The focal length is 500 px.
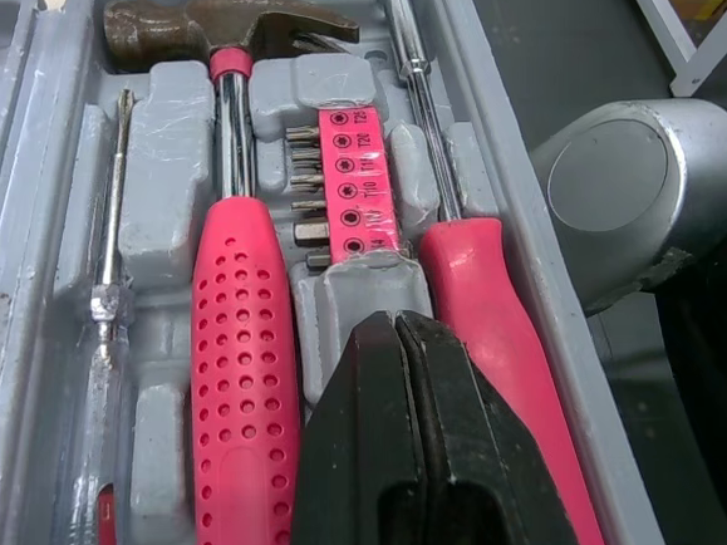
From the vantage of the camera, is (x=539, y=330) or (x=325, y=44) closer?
(x=539, y=330)

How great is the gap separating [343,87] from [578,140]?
0.170 metres

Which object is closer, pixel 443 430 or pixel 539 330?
pixel 443 430

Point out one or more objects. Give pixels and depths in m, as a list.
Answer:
- pink bit holder (353, 177): 0.120 m
- hammer (241, 354): 0.097 m
- pink screwdriver (477, 291): 0.105 m

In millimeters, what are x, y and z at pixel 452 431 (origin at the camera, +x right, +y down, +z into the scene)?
(11, 20, 62)

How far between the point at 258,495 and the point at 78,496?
34 millimetres

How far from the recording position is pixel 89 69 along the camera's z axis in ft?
0.433

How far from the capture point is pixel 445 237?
0.111m

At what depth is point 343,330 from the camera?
0.102 m

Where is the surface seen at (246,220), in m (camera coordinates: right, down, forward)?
(-0.026, -0.012, 0.112)

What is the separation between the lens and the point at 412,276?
4.27 inches

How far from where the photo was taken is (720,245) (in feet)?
0.773

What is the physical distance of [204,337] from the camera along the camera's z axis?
0.100 metres

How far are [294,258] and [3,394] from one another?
6.5 centimetres

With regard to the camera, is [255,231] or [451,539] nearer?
[451,539]

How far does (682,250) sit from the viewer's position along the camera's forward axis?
0.231m

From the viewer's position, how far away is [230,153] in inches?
4.91

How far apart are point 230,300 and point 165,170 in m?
0.040
